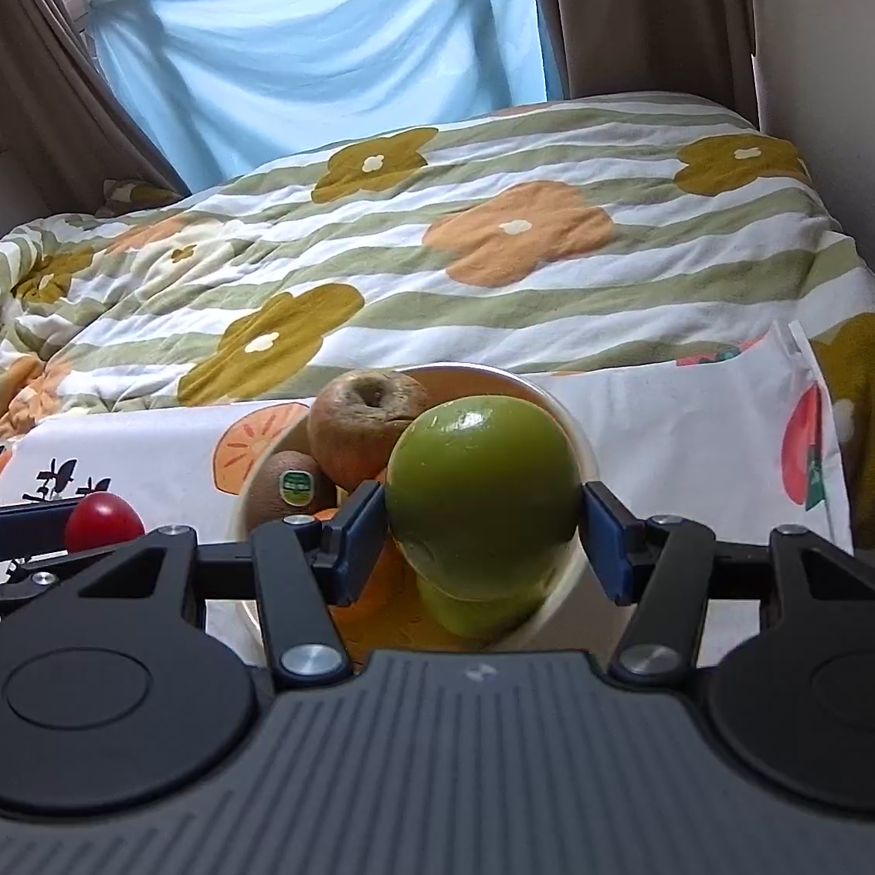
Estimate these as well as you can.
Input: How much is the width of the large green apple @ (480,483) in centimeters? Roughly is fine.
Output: Roughly 4 centimetres
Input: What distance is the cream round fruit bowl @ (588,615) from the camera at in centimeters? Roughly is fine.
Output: Roughly 25 centimetres
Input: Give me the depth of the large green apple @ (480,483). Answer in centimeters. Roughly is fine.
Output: Roughly 12 centimetres
